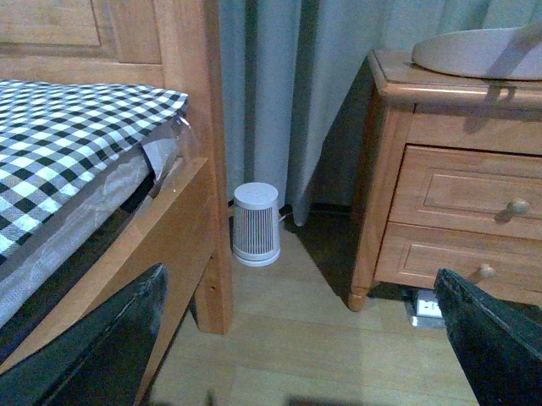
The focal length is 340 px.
1. How far left or right should I steer the arm to line up with the checked cover near (69, 136)?
Left 6.8 in
2. What is the distance between the camera and the checked cover near (69, 136)?
10.8 in
